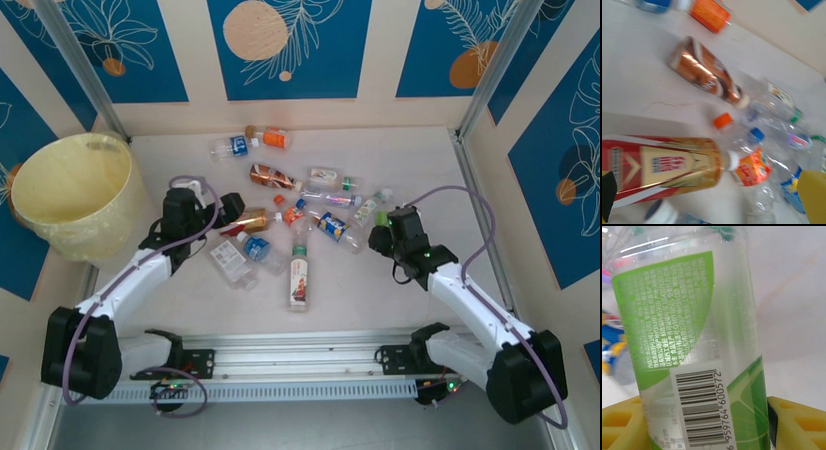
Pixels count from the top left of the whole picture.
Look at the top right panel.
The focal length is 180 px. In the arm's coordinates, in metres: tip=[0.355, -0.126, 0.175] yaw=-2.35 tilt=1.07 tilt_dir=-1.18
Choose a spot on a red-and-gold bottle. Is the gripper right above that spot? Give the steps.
Red-and-gold bottle: at (660, 165)
Where the gripper would land: (644, 193)
Error right in the picture ≈ 0.011 m
Error up in the picture ≈ 0.025 m
Picture right, in the arm's axes = (cos(yaw), sin(yaw)) = (cos(-2.35), sin(-2.35)) = (-0.703, -0.711)
Picture up, in the arm's axes = (-sin(yaw), cos(yaw)) = (0.711, -0.703)
Move = error right × picture right + error up × picture up = 0.011 × (-0.703, -0.711) + 0.025 × (0.711, -0.703) = (0.010, -0.025) m
New position = tip + move = (0.355, -0.126) + (0.010, -0.025) = (0.365, -0.151) m
Distance to move = √(0.010² + (-0.025)²) = 0.027 m
Lined up (within 0.02 m)? 0.027 ≥ 0.02, so no
